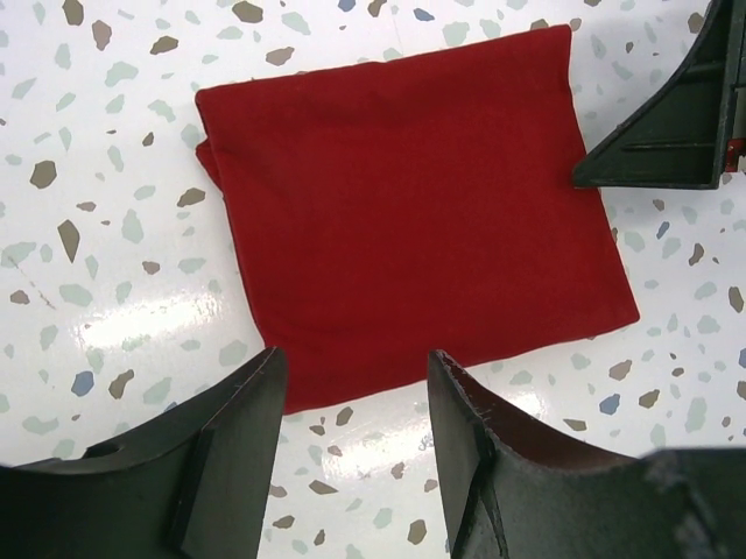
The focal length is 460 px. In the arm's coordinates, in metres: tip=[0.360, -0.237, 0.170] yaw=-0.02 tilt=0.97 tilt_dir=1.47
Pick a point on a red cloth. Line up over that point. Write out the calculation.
Red cloth: pixel (410, 220)
Spot straight below the gripper: (338, 350)
Error right in the image ≈ 0.044 m
Error up in the image ≈ 0.081 m
Image right, in the arm's axes = (cos(yaw), sin(yaw)) = (cos(-0.02), sin(-0.02)) = (1.000, -0.020)
Image up, in the arm's axes = (-sin(yaw), cos(yaw)) = (0.020, 1.000)
Move = error right × image right + error up × image up = 0.044 × (1.000, -0.020) + 0.081 × (0.020, 1.000) = (0.046, 0.080) m
Target = tip + move = (0.360, -0.237) + (0.046, 0.080) = (0.406, -0.157) m
Length of the move = √(0.046² + 0.080²) = 0.092 m
Already lined up (within 0.02 m)? 0.092 ≥ 0.02, so no
